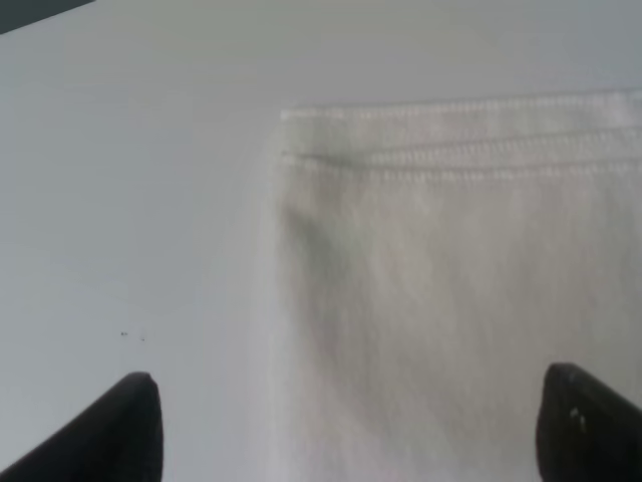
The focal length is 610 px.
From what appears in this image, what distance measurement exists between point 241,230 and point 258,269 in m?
0.021

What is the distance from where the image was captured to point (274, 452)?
0.828 ft

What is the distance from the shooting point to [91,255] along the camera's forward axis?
0.948 ft

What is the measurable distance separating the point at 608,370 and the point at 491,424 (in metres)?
0.053

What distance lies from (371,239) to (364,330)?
41 mm

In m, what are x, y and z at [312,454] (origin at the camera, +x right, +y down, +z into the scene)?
(-0.003, 0.087, 0.248)

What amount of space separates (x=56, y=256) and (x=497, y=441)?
0.696 feet

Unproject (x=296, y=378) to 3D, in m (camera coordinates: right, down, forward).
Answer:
(-0.010, 0.059, 0.257)

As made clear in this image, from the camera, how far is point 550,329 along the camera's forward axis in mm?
257

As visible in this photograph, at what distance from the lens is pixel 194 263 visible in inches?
11.20

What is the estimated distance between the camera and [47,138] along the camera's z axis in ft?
1.019

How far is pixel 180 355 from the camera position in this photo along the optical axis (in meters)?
0.271

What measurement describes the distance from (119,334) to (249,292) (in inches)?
2.39

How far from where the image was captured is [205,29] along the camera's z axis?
326mm

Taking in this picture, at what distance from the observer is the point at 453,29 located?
0.313 metres

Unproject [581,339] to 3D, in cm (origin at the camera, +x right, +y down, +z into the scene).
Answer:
(10.8, 4.2, 25.5)

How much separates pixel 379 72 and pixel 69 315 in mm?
189

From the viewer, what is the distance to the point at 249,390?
26.3 cm
